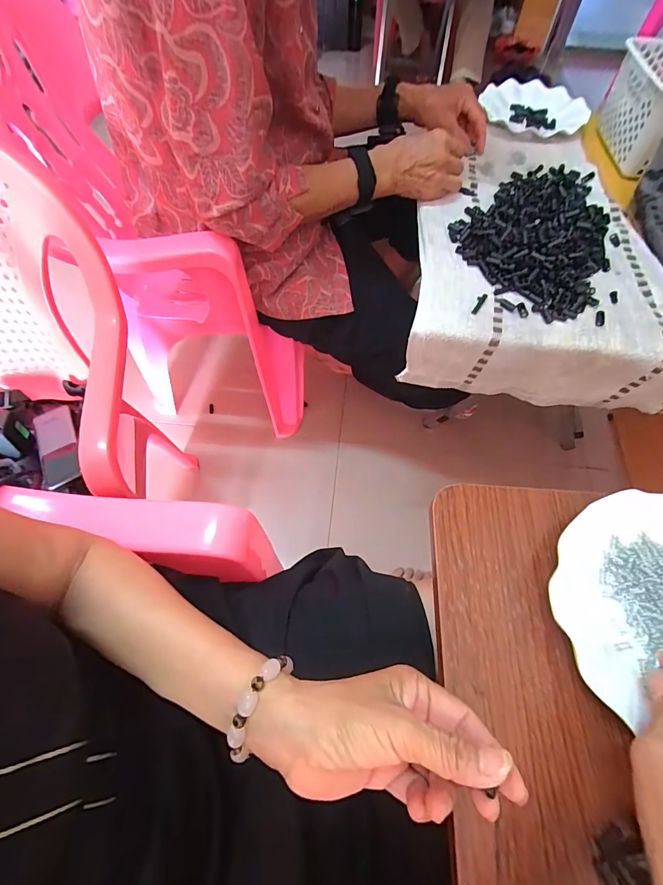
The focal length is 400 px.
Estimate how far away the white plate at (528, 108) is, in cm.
68.3
